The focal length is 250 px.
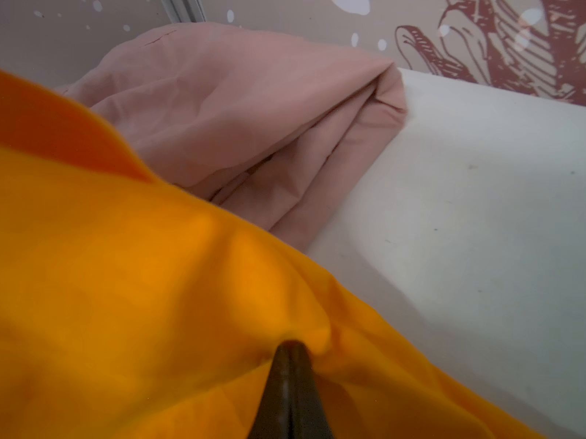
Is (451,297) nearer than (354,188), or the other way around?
(451,297)

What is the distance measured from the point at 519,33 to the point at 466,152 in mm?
97

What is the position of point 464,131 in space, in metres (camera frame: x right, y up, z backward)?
(0.121, 0.058, -0.175)

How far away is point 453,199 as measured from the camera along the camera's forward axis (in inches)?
5.92

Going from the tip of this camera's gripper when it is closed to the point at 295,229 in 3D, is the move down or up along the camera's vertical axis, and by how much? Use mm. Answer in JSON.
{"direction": "up", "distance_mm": 43}

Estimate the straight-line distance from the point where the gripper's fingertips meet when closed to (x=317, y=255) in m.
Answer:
0.062

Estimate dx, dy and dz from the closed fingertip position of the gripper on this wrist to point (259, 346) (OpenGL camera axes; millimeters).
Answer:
(-10, 5, 3)

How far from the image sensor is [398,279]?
132 mm

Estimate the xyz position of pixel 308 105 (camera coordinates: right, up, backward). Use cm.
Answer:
(0.8, 5.8, -13.4)

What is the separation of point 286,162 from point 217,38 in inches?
6.60

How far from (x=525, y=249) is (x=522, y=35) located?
15.4cm

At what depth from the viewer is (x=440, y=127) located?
18.2cm

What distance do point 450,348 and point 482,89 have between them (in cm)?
18.7

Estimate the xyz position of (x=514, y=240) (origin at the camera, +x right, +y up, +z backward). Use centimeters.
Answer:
(11.7, -1.0, -13.2)

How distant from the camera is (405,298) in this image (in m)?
0.127

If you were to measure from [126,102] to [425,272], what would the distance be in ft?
0.801

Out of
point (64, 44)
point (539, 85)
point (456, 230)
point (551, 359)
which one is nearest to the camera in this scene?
point (551, 359)

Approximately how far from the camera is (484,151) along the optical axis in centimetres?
16.4

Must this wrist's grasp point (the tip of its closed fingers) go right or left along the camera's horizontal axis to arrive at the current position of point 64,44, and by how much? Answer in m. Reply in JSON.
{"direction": "left", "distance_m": 0.294}

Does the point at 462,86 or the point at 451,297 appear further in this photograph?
the point at 462,86

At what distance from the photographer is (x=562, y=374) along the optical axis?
0.335 ft

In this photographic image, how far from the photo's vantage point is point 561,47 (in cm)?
16.9

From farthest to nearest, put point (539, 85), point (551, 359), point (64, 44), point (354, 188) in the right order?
point (64, 44), point (539, 85), point (354, 188), point (551, 359)

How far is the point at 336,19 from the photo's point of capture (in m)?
0.254

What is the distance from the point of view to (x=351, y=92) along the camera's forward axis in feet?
0.470

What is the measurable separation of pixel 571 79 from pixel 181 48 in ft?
1.071
